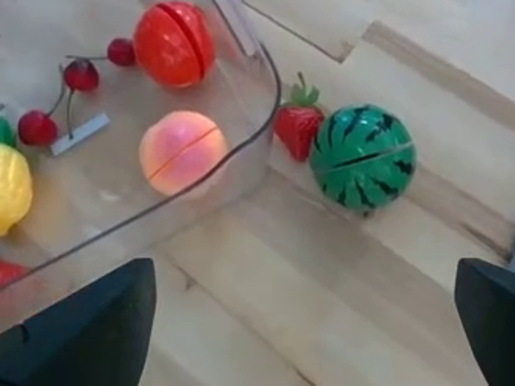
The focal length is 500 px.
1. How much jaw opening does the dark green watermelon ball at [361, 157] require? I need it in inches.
2.2 in
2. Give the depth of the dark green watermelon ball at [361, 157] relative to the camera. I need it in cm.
27.0 cm
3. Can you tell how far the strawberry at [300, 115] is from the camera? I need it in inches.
12.2 in
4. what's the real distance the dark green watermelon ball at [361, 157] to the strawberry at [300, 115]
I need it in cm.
5.9 cm
